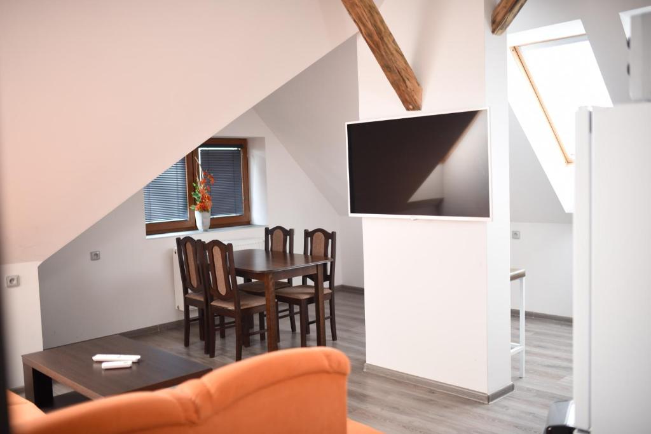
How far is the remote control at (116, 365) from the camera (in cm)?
326.8
